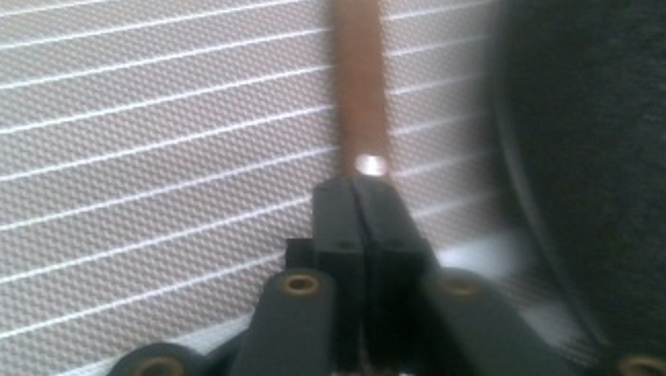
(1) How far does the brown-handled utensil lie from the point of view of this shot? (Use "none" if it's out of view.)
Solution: 14.1 cm
